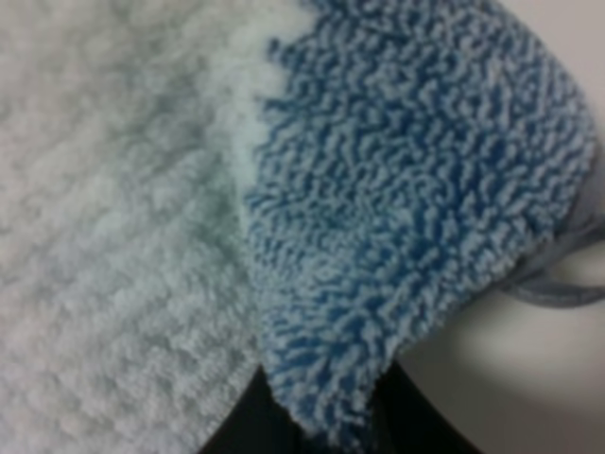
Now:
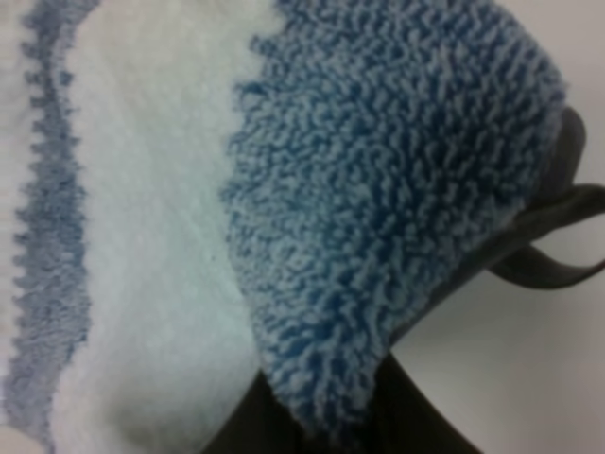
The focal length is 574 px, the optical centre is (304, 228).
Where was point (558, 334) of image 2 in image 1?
out of view
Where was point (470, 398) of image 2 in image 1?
out of view
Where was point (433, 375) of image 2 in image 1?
out of view
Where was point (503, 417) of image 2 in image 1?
out of view
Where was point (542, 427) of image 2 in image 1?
out of view
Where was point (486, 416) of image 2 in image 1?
out of view
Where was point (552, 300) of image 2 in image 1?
out of view
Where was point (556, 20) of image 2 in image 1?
out of view
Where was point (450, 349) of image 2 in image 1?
out of view
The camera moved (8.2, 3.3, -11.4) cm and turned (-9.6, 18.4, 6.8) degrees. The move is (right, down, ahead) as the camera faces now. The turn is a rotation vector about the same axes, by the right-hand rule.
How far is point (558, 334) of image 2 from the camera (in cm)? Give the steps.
Match in image 1: out of view, so can't triangulate
Estimated depth ~ 35.3 cm
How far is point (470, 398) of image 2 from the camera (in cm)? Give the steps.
Match in image 1: out of view, so can't triangulate
Estimated depth ~ 34.8 cm
